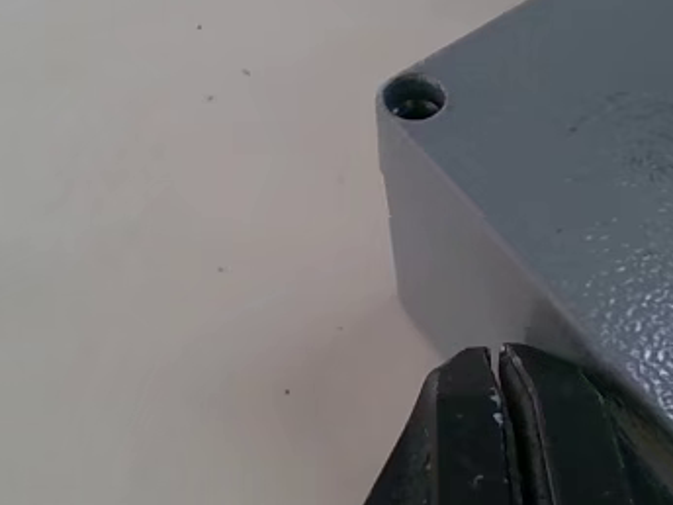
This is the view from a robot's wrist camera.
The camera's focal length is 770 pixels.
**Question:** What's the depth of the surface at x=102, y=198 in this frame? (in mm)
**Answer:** 158 millimeters

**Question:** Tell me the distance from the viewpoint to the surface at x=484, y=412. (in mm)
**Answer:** 75 millimeters

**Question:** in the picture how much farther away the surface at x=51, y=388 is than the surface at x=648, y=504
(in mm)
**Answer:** 74 millimeters

